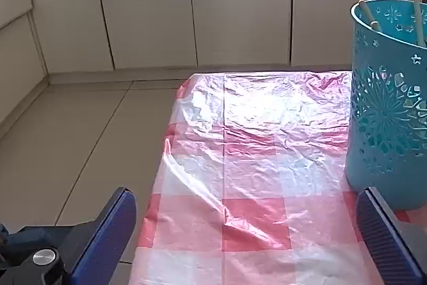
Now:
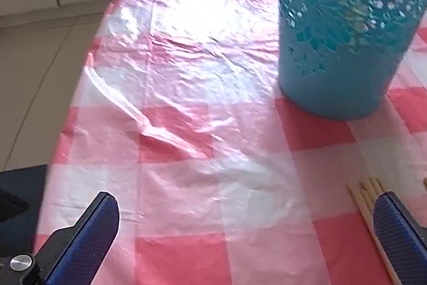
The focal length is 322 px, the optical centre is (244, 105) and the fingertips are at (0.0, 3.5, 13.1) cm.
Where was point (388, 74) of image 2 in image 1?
out of view
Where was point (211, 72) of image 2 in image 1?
[284, 165]
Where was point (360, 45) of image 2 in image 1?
[423, 149]
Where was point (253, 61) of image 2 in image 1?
[322, 154]
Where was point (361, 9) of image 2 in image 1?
[426, 121]
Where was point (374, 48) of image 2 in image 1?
out of view
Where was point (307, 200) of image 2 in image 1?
out of view
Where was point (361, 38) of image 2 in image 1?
[425, 144]
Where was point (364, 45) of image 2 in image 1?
out of view
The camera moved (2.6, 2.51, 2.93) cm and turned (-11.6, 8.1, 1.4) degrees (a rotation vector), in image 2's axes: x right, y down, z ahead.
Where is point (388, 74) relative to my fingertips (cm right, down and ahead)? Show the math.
In image 1: out of view, so can't triangulate
Depth ~ 23.3 cm
Right of the camera ~ 11.3 cm
Down from the camera ~ -2.4 cm
Offset = (right, down, depth) - fingertips = (11.3, -2.4, 23.3) - (0.0, 3.5, 13.1) = (11.3, -5.9, 10.2) cm
Between the fingers? no
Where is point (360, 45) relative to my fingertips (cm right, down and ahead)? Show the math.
In image 1: (423, 149)
Lens distortion: too large to triangulate
Depth ~ 20.1 cm
Right of the camera ~ 7.7 cm
Down from the camera ~ -4.0 cm
Offset = (right, down, depth) - fingertips = (7.7, -4.0, 20.1) - (0.0, 3.5, 13.1) = (7.7, -7.5, 7.0) cm
Between the fingers? no
